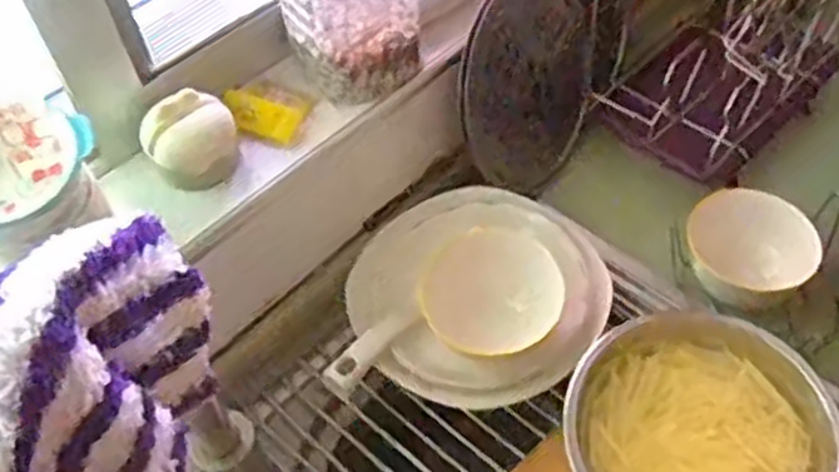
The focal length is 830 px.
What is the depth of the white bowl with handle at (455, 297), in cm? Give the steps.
Endpoints: (324, 371), (563, 309)
Physical span: about 19.5 cm
Span in the image = sqrt((563 - 324)^2 + (371 - 309)^2) = 247 px
Depth = focal length * physical span / span in the image = 830 * 19.5 / 247 = 65.5 cm
